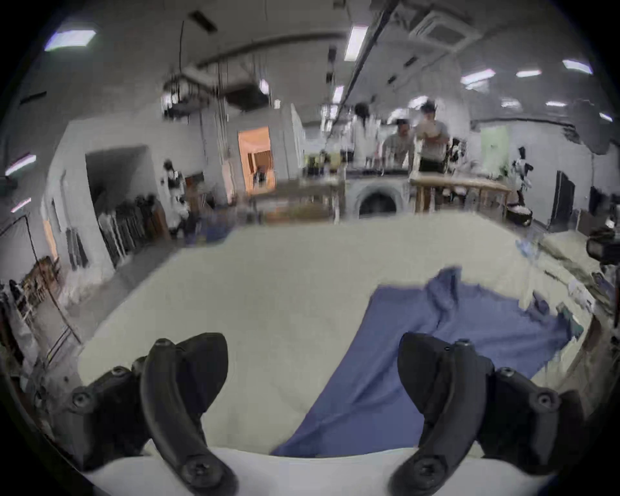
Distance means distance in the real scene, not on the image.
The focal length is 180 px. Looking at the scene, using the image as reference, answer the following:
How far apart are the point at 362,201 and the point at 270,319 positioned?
132.7cm

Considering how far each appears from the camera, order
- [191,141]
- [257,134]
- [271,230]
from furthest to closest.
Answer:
[257,134], [191,141], [271,230]

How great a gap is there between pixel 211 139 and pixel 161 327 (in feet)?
20.699

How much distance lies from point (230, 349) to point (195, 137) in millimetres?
6751

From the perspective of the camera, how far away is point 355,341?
336mm

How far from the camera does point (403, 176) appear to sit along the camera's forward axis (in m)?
1.359

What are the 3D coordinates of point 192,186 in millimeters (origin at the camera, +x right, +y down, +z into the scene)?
(-3329, -1750, 4342)

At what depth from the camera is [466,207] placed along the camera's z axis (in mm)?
3139

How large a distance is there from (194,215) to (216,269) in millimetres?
3263

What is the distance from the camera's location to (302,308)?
452mm

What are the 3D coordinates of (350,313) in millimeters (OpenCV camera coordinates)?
(95, 157, 418)

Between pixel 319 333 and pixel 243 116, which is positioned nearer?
pixel 319 333

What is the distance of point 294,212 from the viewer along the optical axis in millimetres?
1908

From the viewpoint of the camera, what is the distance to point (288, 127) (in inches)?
207.27

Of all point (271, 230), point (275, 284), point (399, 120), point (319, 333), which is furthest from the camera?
point (399, 120)

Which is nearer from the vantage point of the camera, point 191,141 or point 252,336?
point 252,336

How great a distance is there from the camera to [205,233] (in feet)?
3.228

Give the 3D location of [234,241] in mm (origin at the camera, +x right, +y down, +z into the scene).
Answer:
(-405, -37, 929)

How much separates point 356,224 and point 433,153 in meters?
2.063

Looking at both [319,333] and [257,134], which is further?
[257,134]

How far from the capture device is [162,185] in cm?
261.0

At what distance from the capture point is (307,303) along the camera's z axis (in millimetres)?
467

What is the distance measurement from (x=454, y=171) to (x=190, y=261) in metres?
4.966
